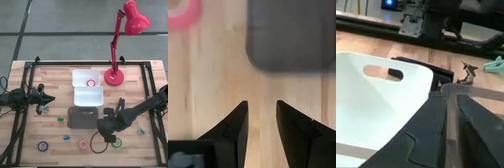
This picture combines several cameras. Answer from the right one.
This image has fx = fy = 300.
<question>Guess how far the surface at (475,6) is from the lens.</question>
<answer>About 98.2 centimetres.</answer>
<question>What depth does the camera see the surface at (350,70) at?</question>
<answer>About 43.7 centimetres.</answer>
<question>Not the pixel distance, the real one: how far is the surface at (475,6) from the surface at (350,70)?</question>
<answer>About 65.9 centimetres.</answer>
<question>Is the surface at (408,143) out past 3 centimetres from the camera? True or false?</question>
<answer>True.</answer>
